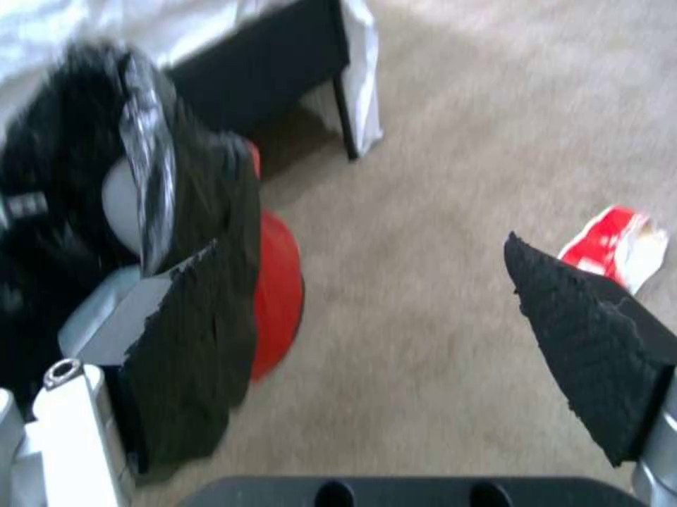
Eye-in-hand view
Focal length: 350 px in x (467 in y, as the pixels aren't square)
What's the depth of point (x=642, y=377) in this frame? 7.1 centimeters
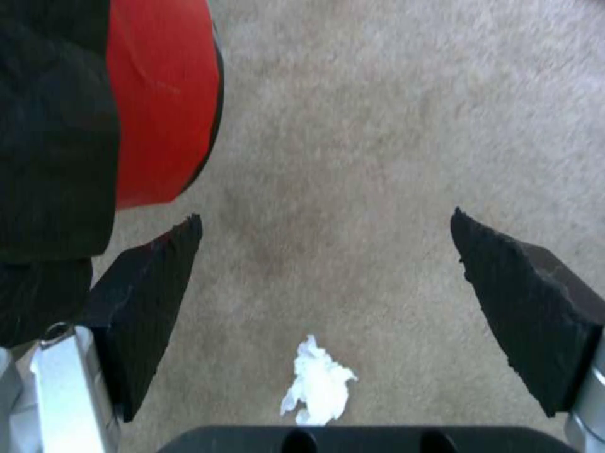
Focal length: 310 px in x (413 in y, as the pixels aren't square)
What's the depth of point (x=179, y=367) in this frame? 36.1 centimeters
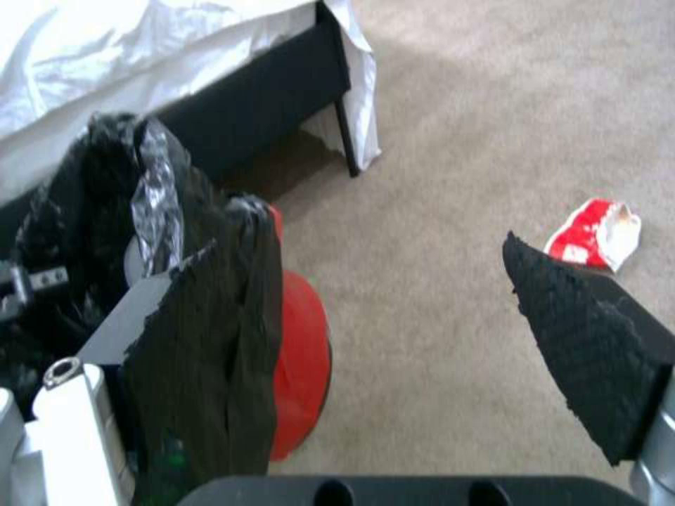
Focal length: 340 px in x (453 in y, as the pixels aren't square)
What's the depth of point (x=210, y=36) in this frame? 72.9 centimeters
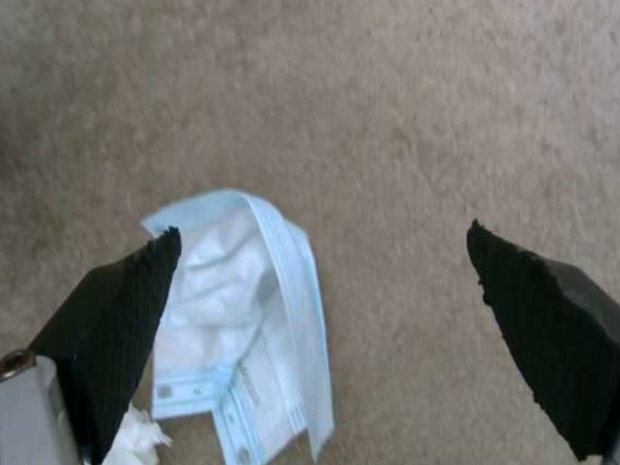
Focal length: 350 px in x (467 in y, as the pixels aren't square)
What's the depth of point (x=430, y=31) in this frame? 22.3 centimeters
